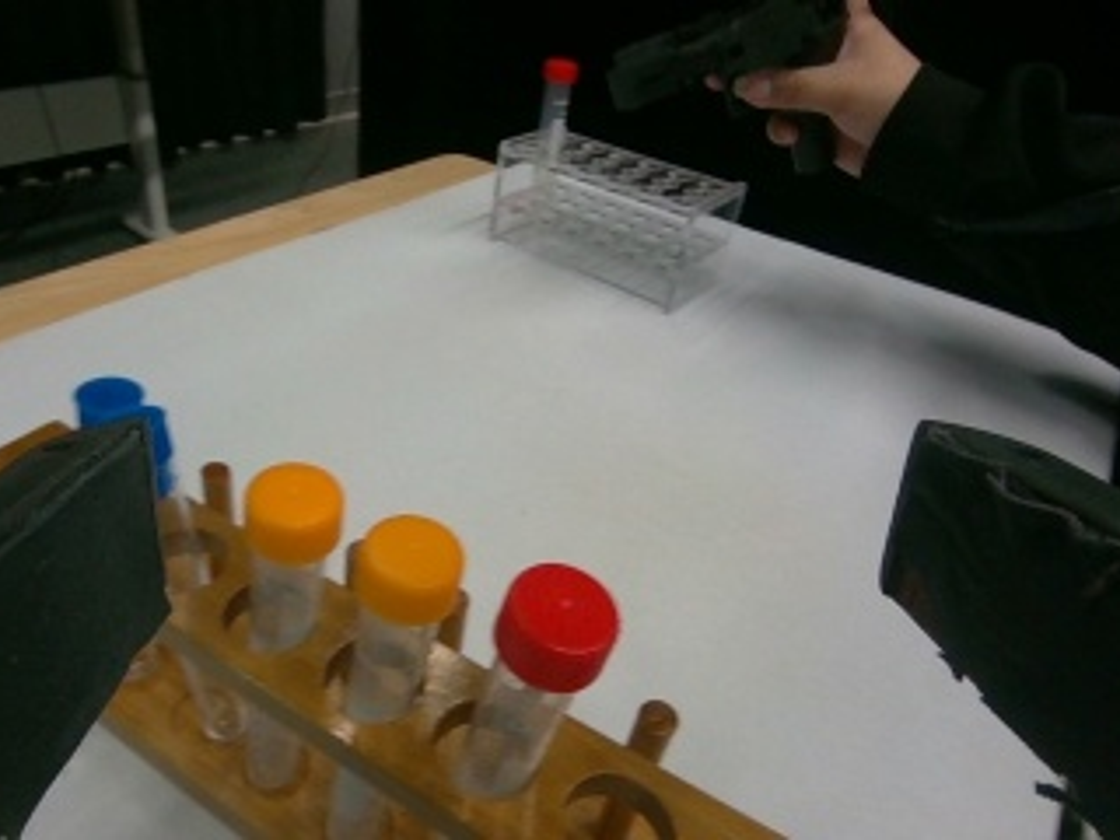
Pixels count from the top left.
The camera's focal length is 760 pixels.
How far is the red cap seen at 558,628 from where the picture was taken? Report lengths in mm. About 130 mm from the camera.
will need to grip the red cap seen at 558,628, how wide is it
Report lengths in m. Around 0.019 m across.
